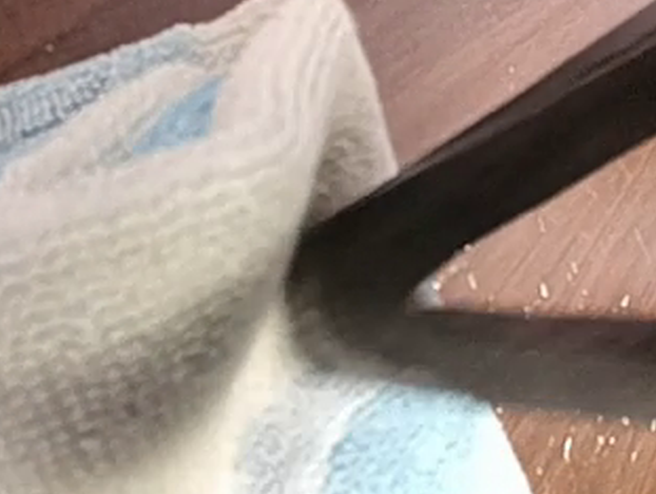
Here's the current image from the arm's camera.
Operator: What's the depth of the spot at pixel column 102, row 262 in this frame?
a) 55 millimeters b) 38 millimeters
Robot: a)
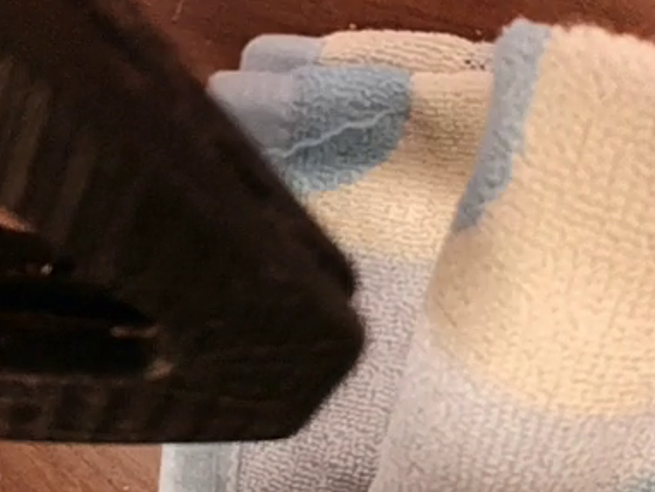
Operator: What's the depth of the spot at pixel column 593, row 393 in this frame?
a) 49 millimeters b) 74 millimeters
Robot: b)
